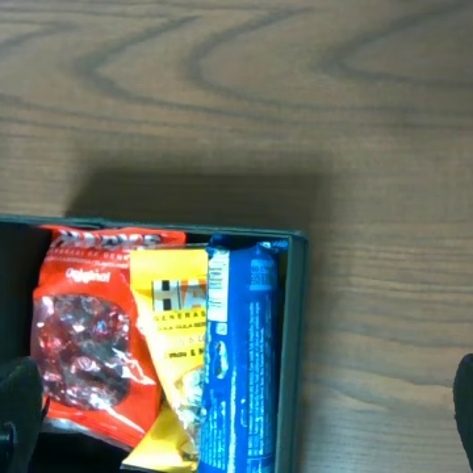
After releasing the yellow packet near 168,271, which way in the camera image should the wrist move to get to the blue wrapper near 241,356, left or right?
right
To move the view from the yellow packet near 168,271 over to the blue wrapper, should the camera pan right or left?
right
